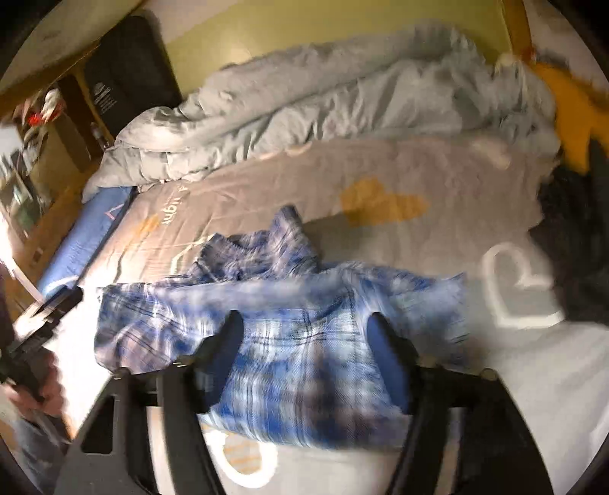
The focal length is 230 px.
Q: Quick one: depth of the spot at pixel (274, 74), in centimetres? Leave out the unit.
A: 46.6
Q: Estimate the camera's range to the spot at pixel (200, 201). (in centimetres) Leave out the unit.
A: 53.4
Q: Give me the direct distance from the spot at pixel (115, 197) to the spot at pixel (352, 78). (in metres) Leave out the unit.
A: 0.913
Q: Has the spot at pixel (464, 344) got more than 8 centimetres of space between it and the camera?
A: yes
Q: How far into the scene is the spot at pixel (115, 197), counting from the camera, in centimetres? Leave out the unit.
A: 67.9
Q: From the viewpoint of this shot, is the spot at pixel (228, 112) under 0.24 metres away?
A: no
